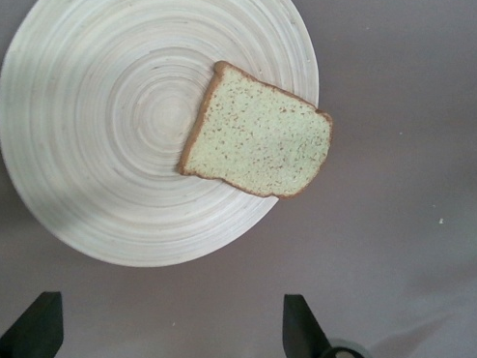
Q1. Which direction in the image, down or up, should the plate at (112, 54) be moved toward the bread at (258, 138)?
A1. Down

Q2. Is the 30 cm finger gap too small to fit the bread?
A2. No

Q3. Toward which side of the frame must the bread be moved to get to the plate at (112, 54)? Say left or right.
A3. Left

